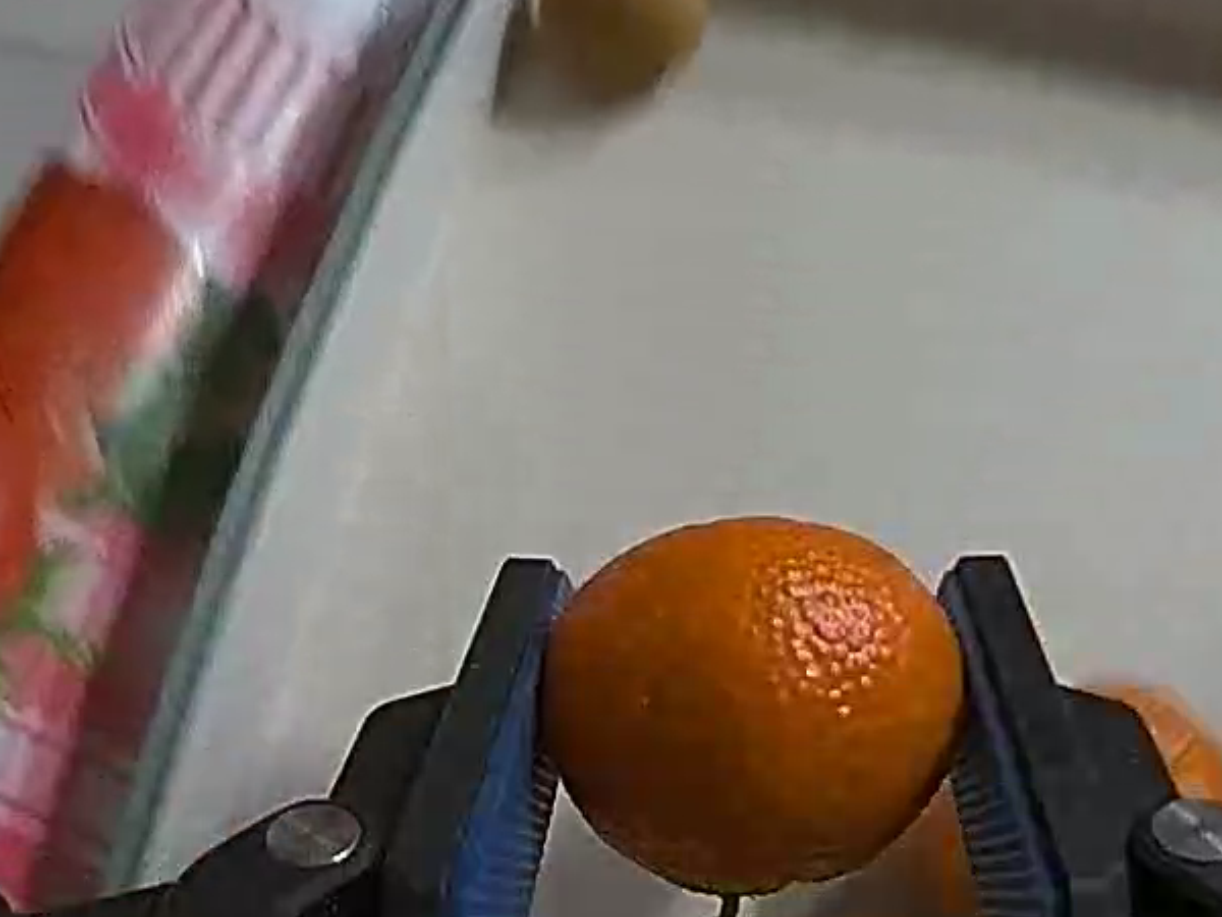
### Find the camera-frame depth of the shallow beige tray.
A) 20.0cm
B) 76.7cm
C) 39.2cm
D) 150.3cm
A) 20.0cm

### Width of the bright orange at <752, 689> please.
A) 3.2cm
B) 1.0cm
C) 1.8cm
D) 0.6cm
A) 3.2cm

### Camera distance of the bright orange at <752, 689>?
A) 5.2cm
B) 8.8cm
B) 8.8cm

